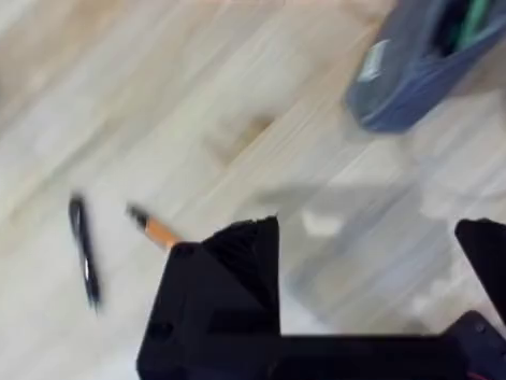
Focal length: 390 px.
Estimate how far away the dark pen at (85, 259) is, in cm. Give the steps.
Physical span ≈ 13.0 cm
Opposite edges: (74, 195), (95, 308)
Span in pixels = √((95 - 74)² + (308 - 195)²) = 115 px
Distance from the camera = focal length · physical span / span in pixels = 390 · 13.0 / 115 = 44.1 cm
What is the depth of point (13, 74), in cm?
47.3
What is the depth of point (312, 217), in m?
0.42
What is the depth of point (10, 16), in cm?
47.9
